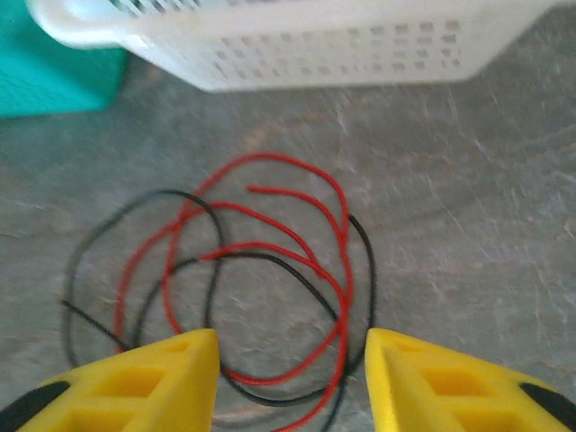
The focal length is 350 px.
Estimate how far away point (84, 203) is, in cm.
26.5
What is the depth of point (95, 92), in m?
0.258
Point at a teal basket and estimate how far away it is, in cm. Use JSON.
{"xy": [47, 76], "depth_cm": 22.0}
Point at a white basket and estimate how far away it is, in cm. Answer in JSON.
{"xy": [191, 36], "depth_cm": 14.2}
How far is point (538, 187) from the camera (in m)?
0.195
